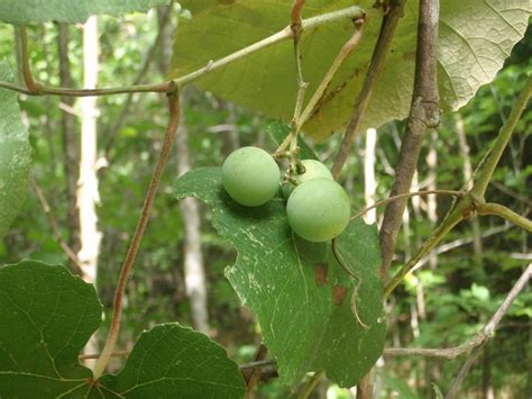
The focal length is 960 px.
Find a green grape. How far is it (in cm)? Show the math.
Position in the image: (318, 209)
Edges: (295, 232), (341, 187)
Span in pixels = √((341 − 295)² + (232 − 187)²) = 64 px
Real span ≈ 1.7 cm
Depth = focal length × real span / span in pixels = 960 × 1.7 / 64 = 25.5 cm
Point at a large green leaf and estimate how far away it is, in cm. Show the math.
Position in the image: (300, 284)
Edges: (194, 170), (369, 368)
Span in pixels = √((369 − 194)² + (368 − 170)²) = 264 px
Real span ≈ 7.4 cm
Depth = focal length × real span / span in pixels = 960 × 7.4 / 264 = 26.9 cm
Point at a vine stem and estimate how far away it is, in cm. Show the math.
Position in the image: (138, 235)
Edges: (95, 379), (176, 91)
Span in pixels = √((176 − 95)² + (379 − 91)²) = 299 px
Real span ≈ 7.8 cm
Depth = focal length × real span / span in pixels = 960 × 7.8 / 299 = 25.0 cm
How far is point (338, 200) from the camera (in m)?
0.256
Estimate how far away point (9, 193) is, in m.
0.272
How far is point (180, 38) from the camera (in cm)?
34.5
